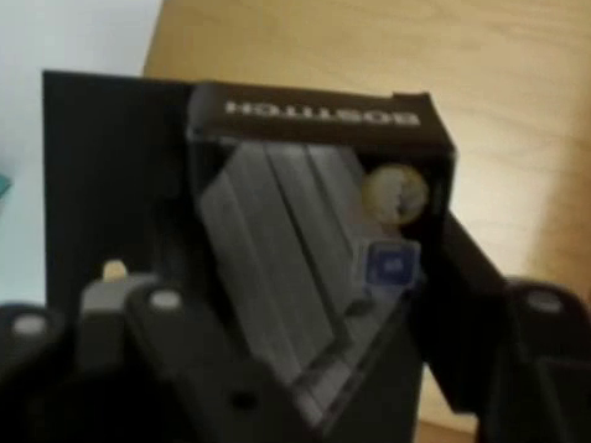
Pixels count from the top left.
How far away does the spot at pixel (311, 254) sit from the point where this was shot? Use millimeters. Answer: About 153 mm.
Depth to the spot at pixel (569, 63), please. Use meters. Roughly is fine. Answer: About 0.49 m.
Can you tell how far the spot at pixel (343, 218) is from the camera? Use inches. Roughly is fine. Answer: About 6 in.
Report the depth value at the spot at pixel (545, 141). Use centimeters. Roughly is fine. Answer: About 50 cm.
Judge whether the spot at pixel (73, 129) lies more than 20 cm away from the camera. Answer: No.
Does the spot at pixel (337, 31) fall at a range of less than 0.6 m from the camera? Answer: Yes.
